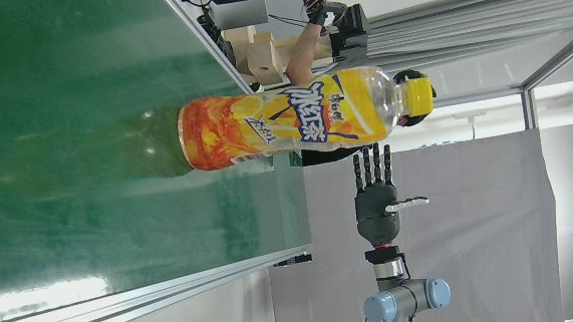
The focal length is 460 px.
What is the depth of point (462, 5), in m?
2.518
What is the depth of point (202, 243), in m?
0.442
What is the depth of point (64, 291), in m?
0.233
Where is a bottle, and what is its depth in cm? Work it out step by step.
Pixel: (349, 107)
Edges: (300, 86), (312, 150)
Size in pixels = √((312 - 300)² + (150 - 86)²) = 65 px
Physical size ≈ 5.7 cm
Depth = focal length × physical size / size in pixels = 460 × 5.7 / 65 = 40.3 cm
